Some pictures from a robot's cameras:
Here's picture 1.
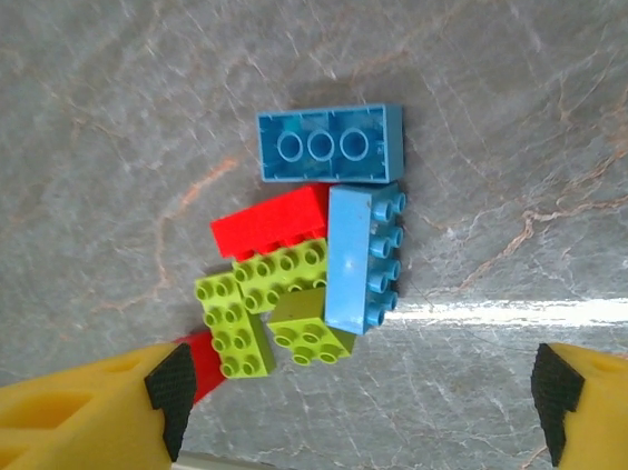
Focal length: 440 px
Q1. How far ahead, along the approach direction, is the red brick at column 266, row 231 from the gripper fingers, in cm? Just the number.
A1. 10.5

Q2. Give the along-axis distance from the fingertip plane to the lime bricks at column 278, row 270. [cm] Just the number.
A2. 12.1

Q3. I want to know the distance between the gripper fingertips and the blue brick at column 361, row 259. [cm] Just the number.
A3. 8.8

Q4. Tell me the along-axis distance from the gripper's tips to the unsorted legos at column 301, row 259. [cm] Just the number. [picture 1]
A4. 11.6

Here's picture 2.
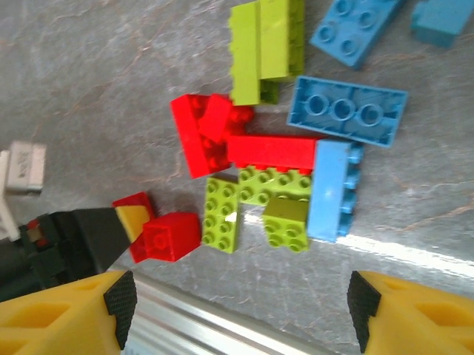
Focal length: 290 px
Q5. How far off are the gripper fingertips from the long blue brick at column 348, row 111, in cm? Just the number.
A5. 13.0

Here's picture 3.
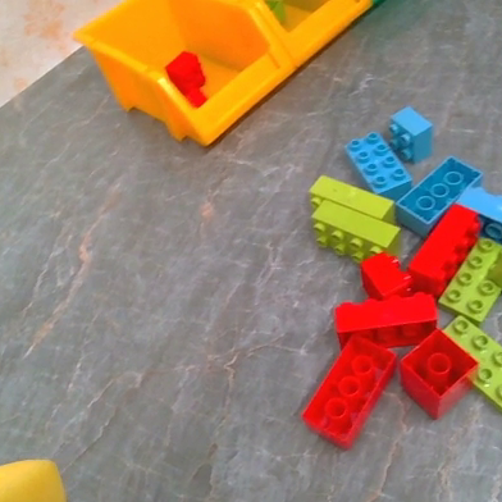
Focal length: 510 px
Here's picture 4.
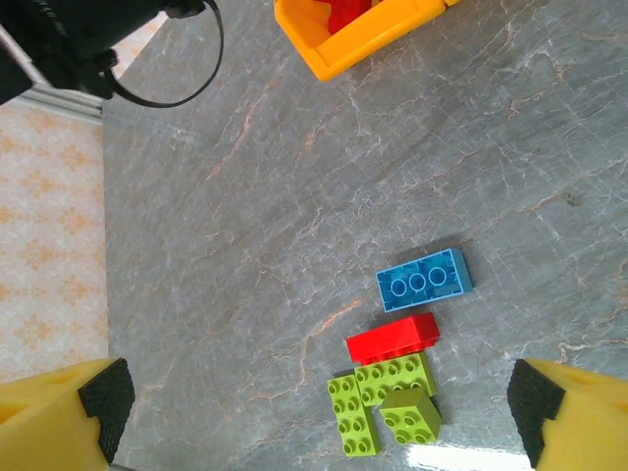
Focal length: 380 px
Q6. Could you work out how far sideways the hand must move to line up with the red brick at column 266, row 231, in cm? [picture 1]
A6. left 4.4

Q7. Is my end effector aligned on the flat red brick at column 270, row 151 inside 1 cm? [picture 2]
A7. No.

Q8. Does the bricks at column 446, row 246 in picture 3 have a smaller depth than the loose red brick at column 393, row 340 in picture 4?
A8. No.

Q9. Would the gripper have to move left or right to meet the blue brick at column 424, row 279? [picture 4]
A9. right

